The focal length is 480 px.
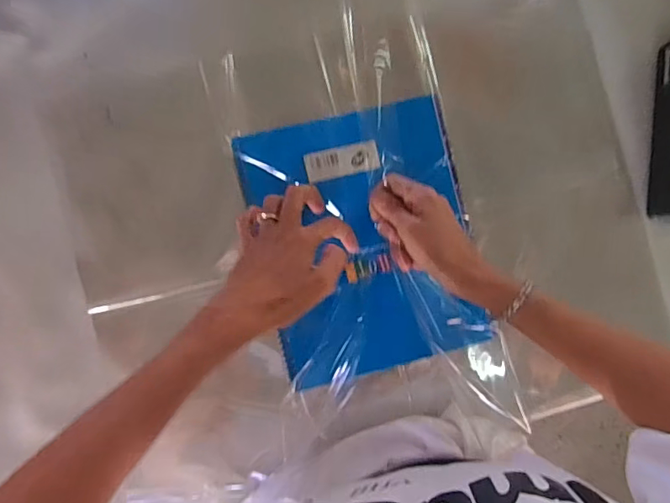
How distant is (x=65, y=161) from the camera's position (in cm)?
52.0

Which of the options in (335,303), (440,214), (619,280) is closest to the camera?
(440,214)

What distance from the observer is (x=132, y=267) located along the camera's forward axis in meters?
0.53

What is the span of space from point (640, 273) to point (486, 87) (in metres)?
0.27

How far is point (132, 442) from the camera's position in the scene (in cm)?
33.2

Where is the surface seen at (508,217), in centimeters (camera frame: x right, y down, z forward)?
(19.2, -3.7, 51.3)

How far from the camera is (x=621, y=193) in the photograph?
0.51 meters

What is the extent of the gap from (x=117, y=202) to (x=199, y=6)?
0.22 m

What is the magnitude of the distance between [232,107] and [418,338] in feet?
1.02

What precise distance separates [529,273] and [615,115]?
0.678ft

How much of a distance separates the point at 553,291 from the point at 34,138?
1.840ft

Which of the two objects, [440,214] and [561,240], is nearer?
[440,214]

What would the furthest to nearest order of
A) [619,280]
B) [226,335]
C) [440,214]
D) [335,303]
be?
[619,280] → [335,303] → [440,214] → [226,335]

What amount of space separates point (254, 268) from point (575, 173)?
36.2 centimetres

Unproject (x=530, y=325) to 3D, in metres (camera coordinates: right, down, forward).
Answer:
(0.157, 0.060, 0.371)

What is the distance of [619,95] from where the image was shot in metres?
0.51

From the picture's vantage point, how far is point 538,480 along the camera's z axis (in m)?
0.27

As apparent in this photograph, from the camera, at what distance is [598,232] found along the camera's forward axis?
50.6 cm

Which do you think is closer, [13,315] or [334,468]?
[334,468]

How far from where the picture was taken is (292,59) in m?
0.52

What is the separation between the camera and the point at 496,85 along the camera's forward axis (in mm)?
509

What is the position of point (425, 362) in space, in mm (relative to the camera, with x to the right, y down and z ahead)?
(100, 120, 518)
